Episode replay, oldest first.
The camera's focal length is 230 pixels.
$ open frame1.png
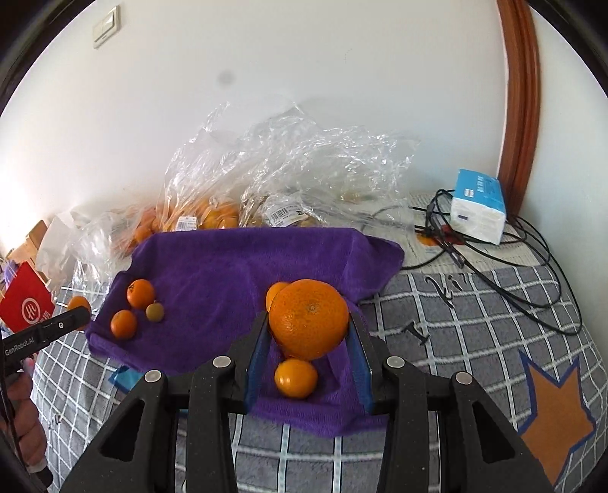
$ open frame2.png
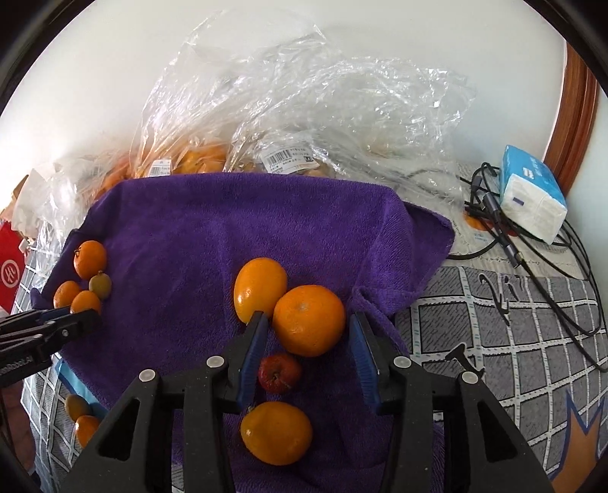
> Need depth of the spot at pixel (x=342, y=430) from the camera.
93 millimetres
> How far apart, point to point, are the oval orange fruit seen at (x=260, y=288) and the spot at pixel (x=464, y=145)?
350 millimetres
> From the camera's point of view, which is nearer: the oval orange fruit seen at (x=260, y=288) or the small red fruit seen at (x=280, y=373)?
the small red fruit
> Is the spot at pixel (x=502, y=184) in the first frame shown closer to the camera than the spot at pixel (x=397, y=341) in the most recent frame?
no
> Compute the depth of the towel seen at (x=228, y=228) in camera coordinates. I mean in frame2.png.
194 millimetres
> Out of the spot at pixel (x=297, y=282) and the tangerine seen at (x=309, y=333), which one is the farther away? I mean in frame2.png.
the spot at pixel (x=297, y=282)
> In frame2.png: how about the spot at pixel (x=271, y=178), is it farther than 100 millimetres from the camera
yes
